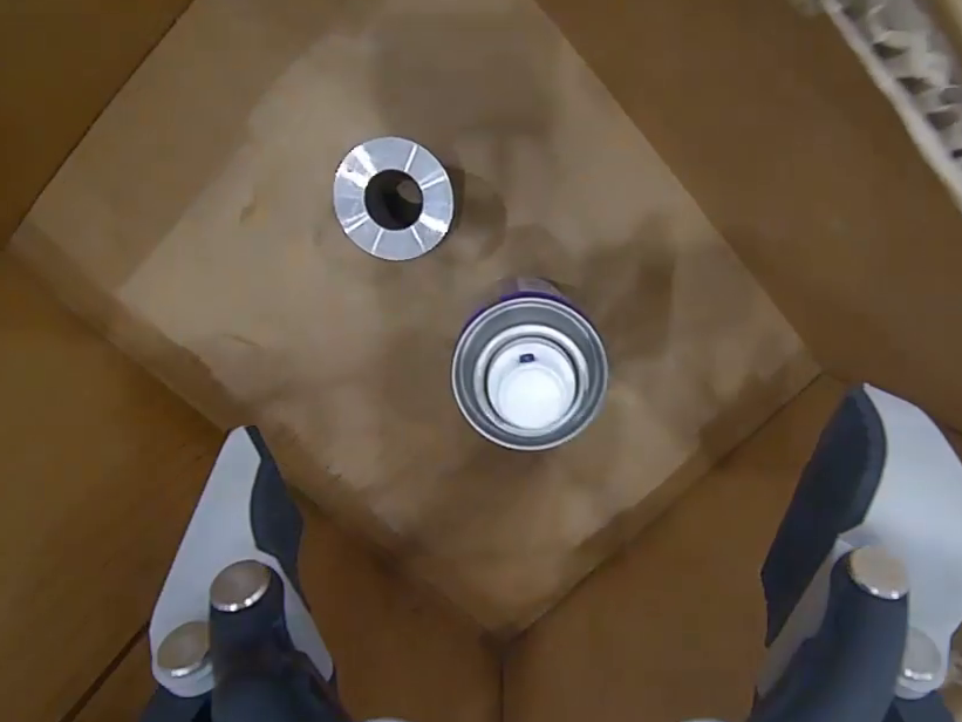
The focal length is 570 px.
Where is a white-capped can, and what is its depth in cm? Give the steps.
Position in the image: (527, 358)
Endpoints: (475, 428), (584, 314)
Apparent size = √((584 - 475)² + (428 - 314)²) = 158 px
Real size ≈ 4.2 cm
Distance = focal length · real size / apparent size = 570 · 4.2 / 158 = 15.2 cm
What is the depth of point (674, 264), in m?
0.25
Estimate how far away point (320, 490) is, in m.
0.26
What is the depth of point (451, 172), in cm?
23.0
